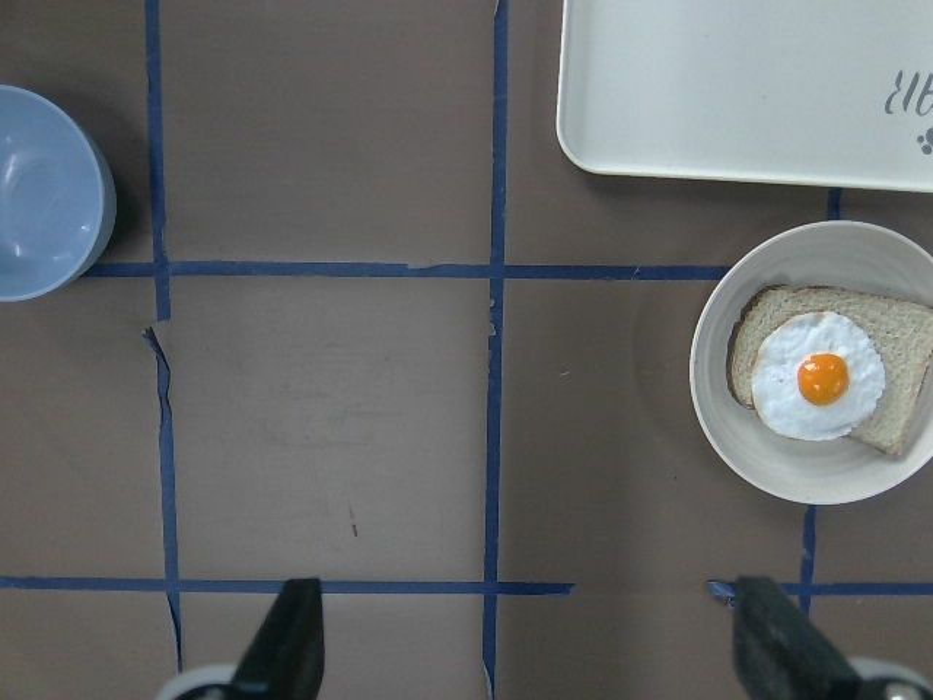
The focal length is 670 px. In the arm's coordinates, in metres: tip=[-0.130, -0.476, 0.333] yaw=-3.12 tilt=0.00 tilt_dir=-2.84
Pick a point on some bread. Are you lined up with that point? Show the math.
Bread: pixel (898, 327)
Where the gripper would land: (485, 381)
Error right in the image ≈ 0.291 m
Error up in the image ≈ 0.039 m
Image right, in the arm's axes = (cos(yaw), sin(yaw)) = (cos(-3.12), sin(-3.12)) = (-1.000, -0.022)
Image up, in the arm's axes = (-sin(yaw), cos(yaw)) = (0.022, -1.000)
Move = error right × image right + error up × image up = 0.291 × (-1.000, -0.022) + 0.039 × (0.022, -1.000) = (-0.290, -0.045) m
New position = tip + move = (-0.130, -0.476) + (-0.290, -0.045) = (-0.420, -0.521) m
Distance to move = √((-0.290)² + (-0.045)²) = 0.293 m
Lined up (within 0.02 m)? 0.293 ≥ 0.02, so no
